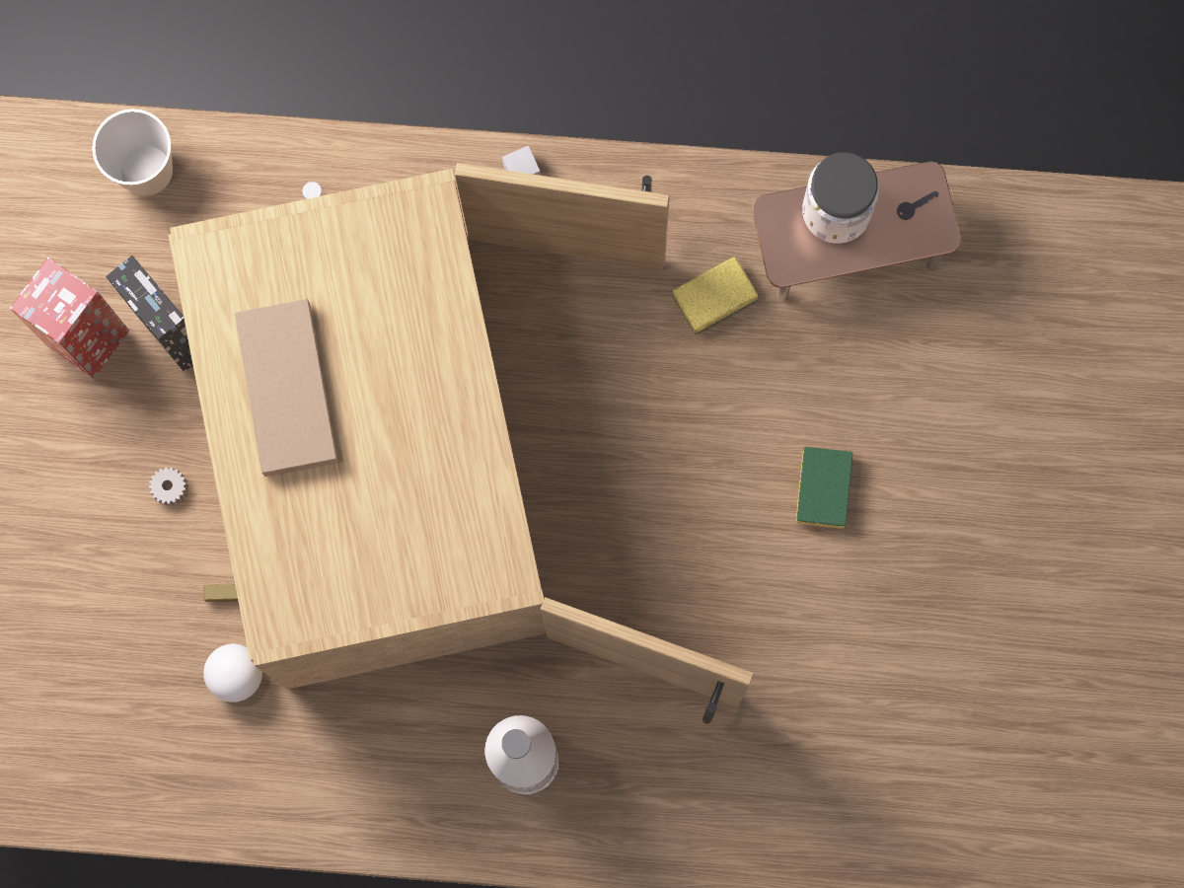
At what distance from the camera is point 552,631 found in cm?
300.2

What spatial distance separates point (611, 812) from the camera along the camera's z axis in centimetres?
305.5

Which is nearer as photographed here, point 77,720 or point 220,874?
point 77,720

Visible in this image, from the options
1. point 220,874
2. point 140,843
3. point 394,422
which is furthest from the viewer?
point 220,874

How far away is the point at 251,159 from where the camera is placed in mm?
3199

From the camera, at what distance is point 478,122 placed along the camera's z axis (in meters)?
3.984

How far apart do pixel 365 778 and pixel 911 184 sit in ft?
3.061

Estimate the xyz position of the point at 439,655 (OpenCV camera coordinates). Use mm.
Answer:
(-177, 245, 3081)

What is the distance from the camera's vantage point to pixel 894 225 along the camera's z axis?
10.082 ft

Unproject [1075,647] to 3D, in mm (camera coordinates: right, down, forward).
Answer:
(561, 236, 3084)

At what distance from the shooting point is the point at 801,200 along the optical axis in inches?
121.24

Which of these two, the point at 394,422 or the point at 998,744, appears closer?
the point at 394,422

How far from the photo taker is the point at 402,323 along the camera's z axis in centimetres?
287.0

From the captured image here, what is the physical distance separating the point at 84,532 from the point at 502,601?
59.0 centimetres

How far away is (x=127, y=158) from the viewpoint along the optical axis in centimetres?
319.7

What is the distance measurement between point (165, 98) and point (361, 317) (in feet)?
4.104

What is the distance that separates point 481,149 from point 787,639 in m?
0.693

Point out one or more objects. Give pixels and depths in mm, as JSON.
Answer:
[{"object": "ball", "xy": [231, 673], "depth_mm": 3022}, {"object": "bottle", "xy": [522, 754], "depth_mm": 2769}]
